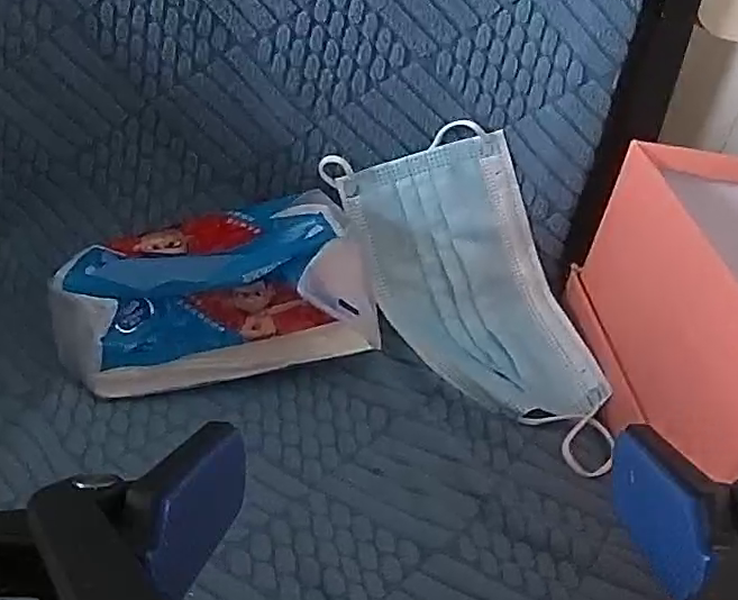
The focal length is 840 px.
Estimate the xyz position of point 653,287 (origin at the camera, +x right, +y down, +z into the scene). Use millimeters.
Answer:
(139, -6, 399)

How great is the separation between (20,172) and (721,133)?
0.967 metres

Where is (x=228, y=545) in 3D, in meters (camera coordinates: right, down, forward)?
(-0.057, 0.098, 0.326)

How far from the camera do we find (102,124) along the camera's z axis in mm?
415

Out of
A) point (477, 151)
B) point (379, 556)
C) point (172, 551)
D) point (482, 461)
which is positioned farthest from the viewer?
point (477, 151)

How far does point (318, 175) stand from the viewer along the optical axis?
447 millimetres

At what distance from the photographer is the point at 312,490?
14.09 inches

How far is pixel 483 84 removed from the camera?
427mm

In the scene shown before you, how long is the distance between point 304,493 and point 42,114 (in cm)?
23.4

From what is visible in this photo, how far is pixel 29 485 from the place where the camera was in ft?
1.062

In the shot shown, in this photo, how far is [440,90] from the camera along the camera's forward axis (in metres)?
0.428

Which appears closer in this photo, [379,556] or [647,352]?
[379,556]

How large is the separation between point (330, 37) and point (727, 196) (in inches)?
9.57

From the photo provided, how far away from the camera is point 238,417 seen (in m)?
0.382

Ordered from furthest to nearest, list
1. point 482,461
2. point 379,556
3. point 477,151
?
point 477,151 → point 482,461 → point 379,556

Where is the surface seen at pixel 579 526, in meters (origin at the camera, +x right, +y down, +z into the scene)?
(0.094, 0.104, 0.365)

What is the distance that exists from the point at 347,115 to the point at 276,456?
0.586ft

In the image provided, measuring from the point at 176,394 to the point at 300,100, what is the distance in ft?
0.526

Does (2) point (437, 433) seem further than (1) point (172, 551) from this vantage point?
Yes

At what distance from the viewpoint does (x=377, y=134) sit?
0.438m

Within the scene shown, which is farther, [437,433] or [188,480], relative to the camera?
[437,433]

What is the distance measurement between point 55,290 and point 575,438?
0.259 metres

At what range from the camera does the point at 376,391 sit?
41.1 cm
